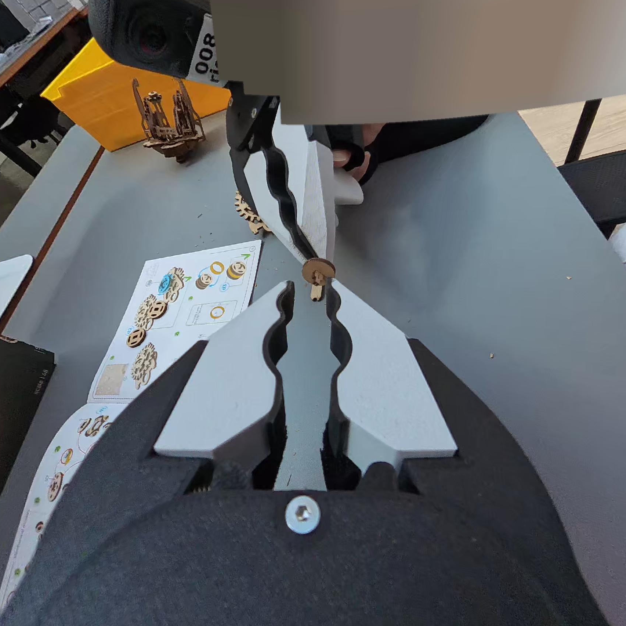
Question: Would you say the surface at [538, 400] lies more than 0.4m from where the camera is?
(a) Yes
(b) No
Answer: b

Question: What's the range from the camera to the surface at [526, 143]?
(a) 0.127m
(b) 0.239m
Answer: b

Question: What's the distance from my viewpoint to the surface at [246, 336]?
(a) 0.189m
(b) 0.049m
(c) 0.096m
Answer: c

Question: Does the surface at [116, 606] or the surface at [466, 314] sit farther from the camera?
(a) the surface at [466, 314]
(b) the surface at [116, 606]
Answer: a

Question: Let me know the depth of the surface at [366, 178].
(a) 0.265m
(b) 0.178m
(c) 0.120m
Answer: a

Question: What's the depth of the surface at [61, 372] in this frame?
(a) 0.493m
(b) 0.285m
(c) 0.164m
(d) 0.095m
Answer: b

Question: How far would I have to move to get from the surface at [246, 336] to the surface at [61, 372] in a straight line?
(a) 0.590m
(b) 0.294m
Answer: b

